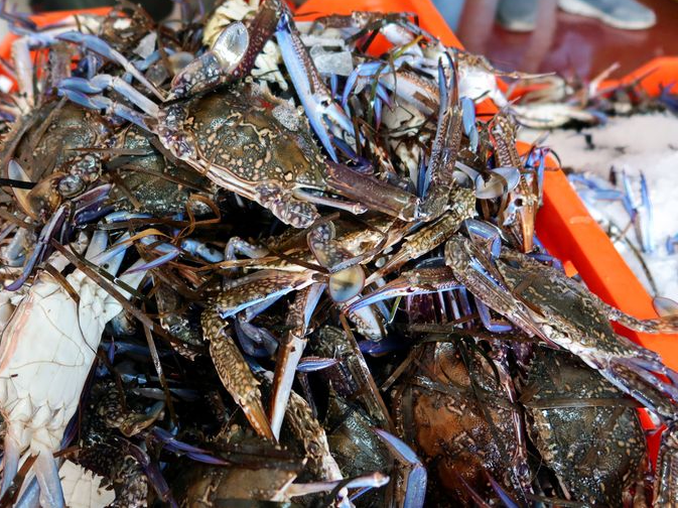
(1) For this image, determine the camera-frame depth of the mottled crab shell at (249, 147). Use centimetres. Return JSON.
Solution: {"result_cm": 47.5}
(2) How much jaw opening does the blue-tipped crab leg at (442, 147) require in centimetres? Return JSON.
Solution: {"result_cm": 1.9}
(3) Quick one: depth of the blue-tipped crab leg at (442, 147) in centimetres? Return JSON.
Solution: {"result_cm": 48.7}
